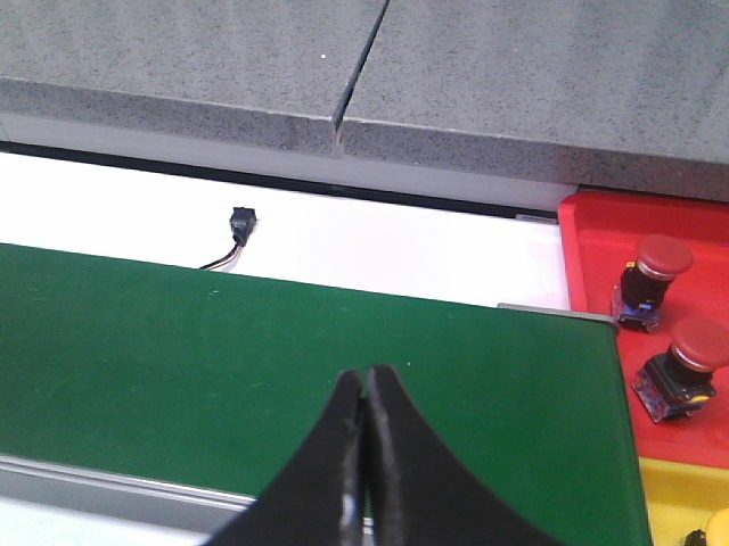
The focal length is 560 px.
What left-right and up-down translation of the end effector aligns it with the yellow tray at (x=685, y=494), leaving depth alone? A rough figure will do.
Right: 8 inches, then down: 7 inches
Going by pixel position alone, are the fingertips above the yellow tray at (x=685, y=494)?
Yes
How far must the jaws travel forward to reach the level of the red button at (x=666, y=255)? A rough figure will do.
11 inches
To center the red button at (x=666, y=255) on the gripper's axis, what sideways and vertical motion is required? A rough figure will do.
Right: 8 inches, then down: 3 inches
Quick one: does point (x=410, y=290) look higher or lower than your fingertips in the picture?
Higher
